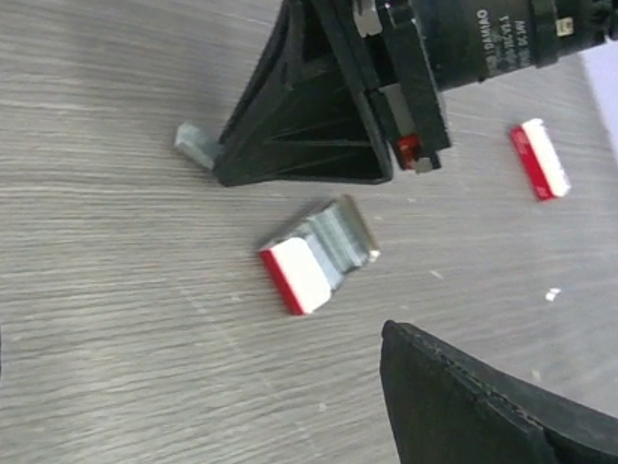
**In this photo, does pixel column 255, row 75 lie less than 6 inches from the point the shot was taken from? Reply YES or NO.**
NO

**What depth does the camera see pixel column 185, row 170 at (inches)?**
11.7

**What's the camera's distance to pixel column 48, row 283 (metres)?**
0.227

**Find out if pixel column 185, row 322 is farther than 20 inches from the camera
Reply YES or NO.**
NO

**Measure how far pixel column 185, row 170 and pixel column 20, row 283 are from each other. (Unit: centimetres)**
10.1

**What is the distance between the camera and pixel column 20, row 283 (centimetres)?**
21.8

